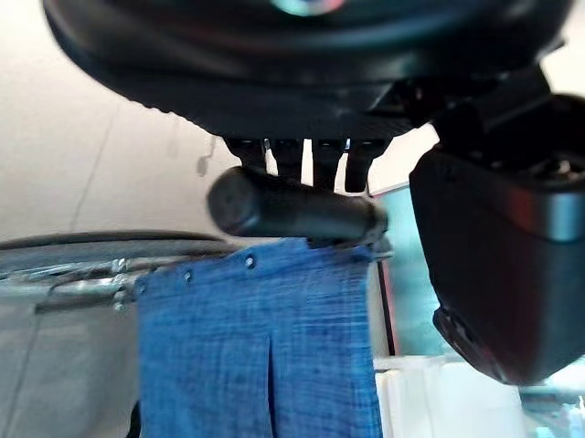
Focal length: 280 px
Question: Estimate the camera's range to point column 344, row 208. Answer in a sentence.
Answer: The camera is separated from point column 344, row 208 by 11.9 centimetres.

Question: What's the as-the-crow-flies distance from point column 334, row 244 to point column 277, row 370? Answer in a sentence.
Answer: The distance separating point column 334, row 244 and point column 277, row 370 is roughly 12.1 centimetres.

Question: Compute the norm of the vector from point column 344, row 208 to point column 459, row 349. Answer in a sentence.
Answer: Point column 344, row 208 and point column 459, row 349 sit about 6.5 centimetres from each other.

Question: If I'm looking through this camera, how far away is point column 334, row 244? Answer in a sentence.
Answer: The range from the camera to point column 334, row 244 is 14.1 centimetres.

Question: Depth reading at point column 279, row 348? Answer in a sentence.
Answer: In camera coordinates, point column 279, row 348 has a depth of 20.7 centimetres.

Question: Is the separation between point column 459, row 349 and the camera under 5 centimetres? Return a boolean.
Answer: False

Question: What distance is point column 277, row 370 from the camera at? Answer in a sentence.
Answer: The camera sees point column 277, row 370 at a depth of 20.5 centimetres.

